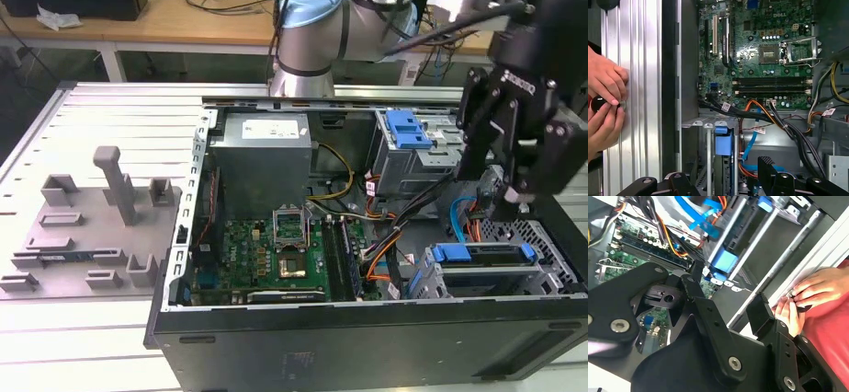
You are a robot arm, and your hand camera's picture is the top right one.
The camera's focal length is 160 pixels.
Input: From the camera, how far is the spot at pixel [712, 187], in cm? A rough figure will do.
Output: The camera is 24 cm from the spot at pixel [712, 187].
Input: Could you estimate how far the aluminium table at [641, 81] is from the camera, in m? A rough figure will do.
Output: Its depth is about 0.43 m.
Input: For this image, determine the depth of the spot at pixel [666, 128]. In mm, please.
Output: That's 225 mm.
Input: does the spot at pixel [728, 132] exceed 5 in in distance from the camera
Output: yes
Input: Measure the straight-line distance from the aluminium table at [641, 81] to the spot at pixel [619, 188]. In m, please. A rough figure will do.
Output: Roughly 0.30 m.
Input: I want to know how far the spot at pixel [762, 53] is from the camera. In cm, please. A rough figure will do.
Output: I'd say 35 cm.
